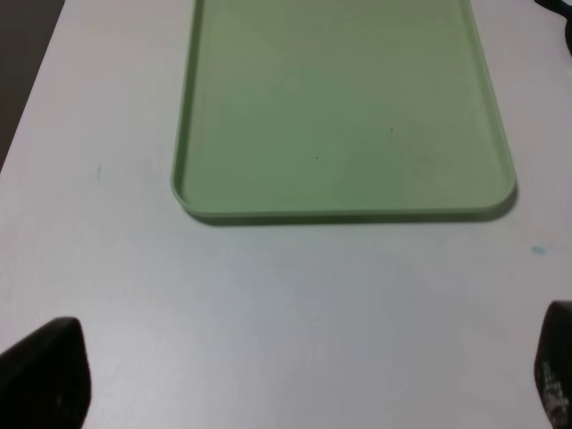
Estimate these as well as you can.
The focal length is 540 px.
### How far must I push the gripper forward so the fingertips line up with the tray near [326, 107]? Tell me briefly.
Close to 0.357 metres.

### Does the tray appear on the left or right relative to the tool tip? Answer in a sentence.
That's right.

